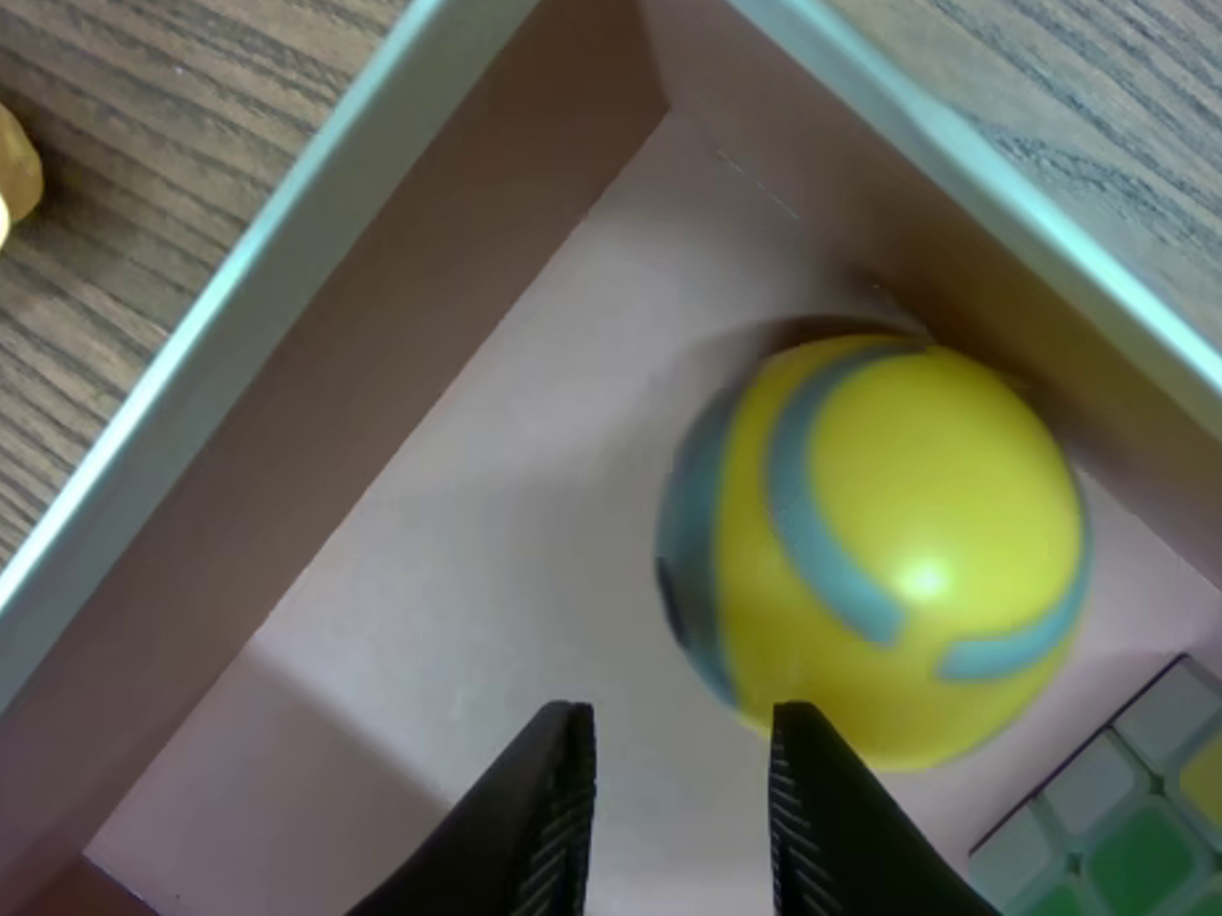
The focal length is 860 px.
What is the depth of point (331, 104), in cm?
15.0
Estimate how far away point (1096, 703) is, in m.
0.16
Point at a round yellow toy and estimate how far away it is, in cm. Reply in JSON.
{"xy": [874, 537], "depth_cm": 10.7}
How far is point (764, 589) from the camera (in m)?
0.11
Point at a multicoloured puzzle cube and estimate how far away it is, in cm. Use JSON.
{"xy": [1191, 822], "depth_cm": 12.8}
